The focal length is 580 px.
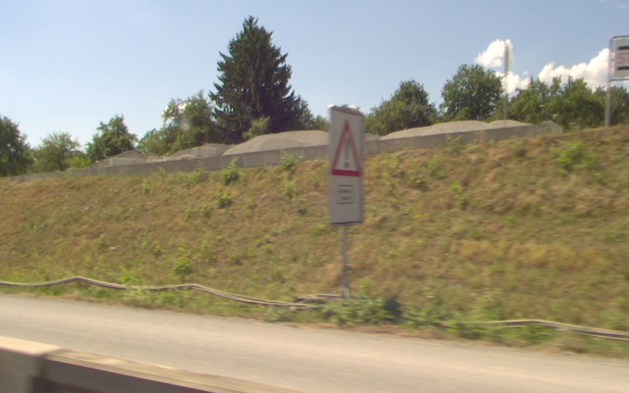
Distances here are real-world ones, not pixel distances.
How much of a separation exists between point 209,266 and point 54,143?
72.2 m

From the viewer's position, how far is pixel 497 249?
476 inches

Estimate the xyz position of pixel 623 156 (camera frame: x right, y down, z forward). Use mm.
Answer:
(7229, -890, 13685)

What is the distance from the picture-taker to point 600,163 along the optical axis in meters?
13.6

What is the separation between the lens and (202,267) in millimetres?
15108

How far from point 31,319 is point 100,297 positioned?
11.1 ft

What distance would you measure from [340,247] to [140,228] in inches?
302

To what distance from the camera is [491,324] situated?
813cm

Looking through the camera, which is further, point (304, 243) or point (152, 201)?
point (152, 201)

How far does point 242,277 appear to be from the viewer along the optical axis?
14.1m

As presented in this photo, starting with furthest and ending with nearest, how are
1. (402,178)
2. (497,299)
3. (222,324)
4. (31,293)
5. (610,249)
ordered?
(402,178) > (31,293) > (610,249) > (497,299) > (222,324)

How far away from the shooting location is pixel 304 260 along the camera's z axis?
14.0 m

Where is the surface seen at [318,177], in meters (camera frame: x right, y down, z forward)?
(0.13, -0.54, 17.50)

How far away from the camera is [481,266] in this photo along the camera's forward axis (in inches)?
464

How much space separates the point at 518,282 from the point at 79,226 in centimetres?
1523

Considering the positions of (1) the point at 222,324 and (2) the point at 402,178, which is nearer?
(1) the point at 222,324

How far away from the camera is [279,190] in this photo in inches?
702

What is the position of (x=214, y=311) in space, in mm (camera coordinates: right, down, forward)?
(-1804, 2003, 10478)

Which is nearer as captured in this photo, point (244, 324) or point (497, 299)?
point (244, 324)

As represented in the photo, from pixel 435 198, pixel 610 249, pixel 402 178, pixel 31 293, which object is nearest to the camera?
pixel 610 249

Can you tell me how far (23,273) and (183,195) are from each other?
214 inches

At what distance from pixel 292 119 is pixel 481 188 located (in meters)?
65.4

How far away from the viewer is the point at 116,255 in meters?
17.5
